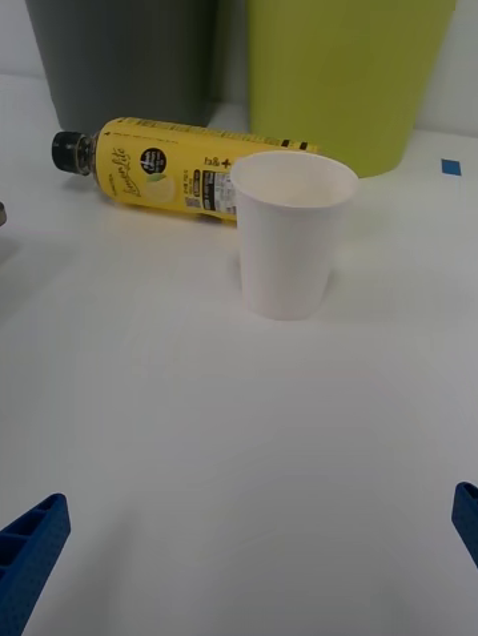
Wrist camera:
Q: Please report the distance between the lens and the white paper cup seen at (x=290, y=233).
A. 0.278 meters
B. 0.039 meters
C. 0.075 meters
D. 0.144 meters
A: A
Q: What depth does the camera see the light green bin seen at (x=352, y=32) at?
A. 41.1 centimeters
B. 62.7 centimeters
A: A
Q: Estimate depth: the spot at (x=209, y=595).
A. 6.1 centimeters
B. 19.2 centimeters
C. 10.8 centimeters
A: B
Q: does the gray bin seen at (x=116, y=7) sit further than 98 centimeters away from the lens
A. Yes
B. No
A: B
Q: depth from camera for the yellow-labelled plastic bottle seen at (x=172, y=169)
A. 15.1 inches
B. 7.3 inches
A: A
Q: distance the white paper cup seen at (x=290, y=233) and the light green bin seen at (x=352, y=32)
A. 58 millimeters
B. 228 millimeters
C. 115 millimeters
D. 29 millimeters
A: B
